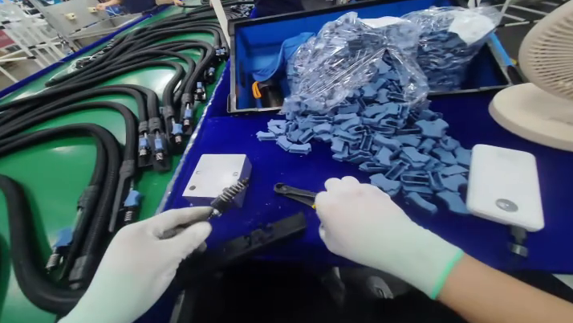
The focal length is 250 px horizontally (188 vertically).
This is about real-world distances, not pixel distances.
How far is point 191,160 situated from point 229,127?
0.130m

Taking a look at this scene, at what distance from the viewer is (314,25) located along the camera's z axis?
0.698 m

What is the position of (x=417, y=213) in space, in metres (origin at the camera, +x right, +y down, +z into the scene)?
(0.178, 0.090, 0.412)

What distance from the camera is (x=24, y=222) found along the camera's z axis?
545 millimetres

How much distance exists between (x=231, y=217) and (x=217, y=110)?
1.367 ft

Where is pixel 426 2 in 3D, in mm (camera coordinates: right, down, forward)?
(399, -587, 639)

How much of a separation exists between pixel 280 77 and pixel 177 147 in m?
0.410

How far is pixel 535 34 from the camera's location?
1.077ft

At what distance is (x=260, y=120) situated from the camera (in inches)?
22.86

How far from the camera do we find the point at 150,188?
22.71 inches

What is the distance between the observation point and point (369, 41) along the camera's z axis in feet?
1.564

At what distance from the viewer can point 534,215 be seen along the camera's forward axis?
1.238ft

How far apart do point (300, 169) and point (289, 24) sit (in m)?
0.609

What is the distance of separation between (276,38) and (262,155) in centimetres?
58.6

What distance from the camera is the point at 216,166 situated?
0.451 m

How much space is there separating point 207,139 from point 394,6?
731 millimetres

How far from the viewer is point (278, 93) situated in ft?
2.443

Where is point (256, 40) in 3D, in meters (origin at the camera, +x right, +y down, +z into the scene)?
(-0.103, -0.554, 0.776)

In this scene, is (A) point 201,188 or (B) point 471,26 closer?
(A) point 201,188
